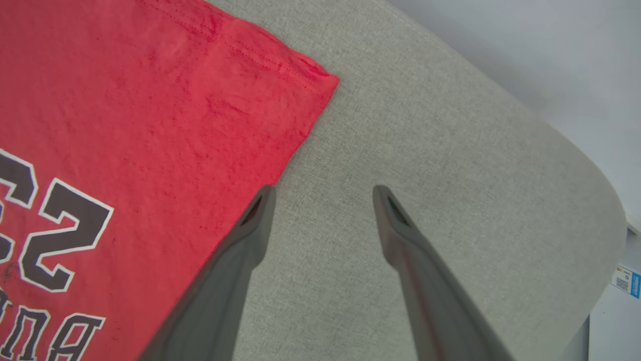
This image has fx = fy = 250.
(1) From this vantage point, how far off is the spot at pixel [96, 205]? No need to be exact. Answer in a sentence.
Solution: Measured from the camera, the spot at pixel [96, 205] is 0.16 metres away.
(2) Estimate the distance that separates the spot at pixel [454, 132] and the spot at pixel [295, 310]. No need to be exact. Answer in a sentence.
Solution: As the crow flies, the spot at pixel [454, 132] to the spot at pixel [295, 310] is 0.19 metres.
(3) Which is closer: the spot at pixel [514, 279], the spot at pixel [393, 97]? Answer in a sentence.
Solution: Of the spot at pixel [514, 279] and the spot at pixel [393, 97], the one in front from the camera's view is the spot at pixel [393, 97].
